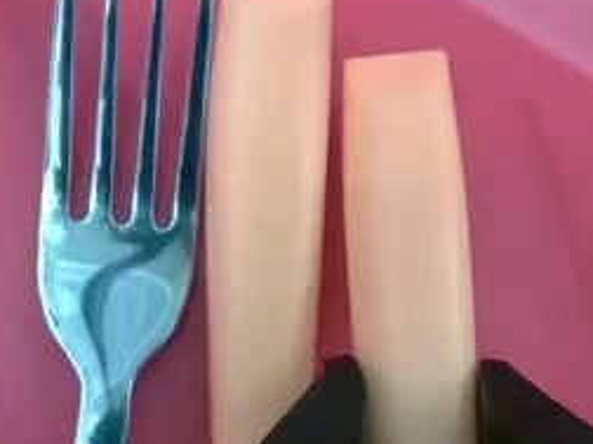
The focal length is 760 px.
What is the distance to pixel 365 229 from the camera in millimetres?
97

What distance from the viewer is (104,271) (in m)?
0.119

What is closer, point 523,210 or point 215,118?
point 215,118

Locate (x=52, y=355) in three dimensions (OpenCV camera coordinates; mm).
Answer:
(-37, 21, 119)

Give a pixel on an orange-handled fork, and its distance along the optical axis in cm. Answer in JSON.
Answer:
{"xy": [401, 238], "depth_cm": 9.5}

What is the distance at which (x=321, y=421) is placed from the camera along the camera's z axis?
0.082 meters

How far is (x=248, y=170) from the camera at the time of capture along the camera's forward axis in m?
0.102

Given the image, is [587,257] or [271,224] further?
[587,257]

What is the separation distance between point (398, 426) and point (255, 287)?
0.026m

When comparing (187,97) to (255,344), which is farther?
(187,97)

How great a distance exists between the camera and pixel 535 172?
14.2 cm

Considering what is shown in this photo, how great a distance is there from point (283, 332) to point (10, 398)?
1.81 inches

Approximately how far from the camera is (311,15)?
10.8 cm

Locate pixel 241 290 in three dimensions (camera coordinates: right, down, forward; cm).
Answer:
(-0.7, 0.9, 10.1)

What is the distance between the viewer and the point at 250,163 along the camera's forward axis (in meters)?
0.102

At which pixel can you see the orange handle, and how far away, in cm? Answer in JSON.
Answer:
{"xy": [410, 344], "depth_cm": 9.3}

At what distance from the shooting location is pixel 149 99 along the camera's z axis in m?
0.128

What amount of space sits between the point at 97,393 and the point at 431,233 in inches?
2.26
